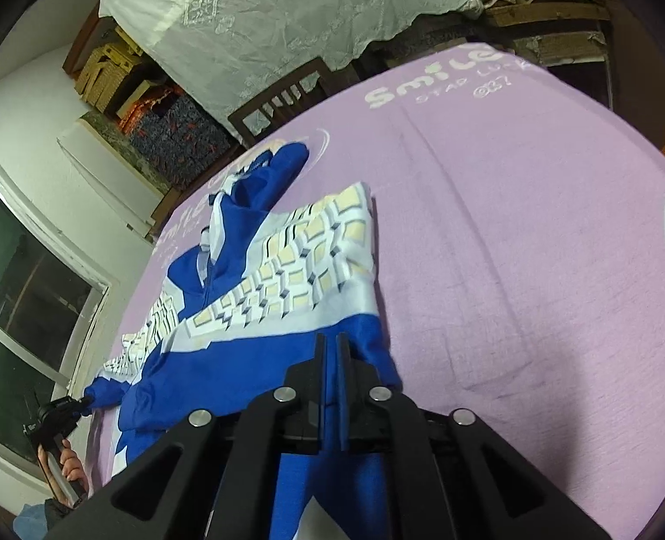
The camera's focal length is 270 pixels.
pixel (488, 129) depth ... 19.6 centimetres
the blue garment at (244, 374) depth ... 17.3 centimetres
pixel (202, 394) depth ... 17.8 centimetres
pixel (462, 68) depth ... 28.8 centimetres
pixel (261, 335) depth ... 18.6 centimetres
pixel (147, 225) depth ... 121.6 centimetres
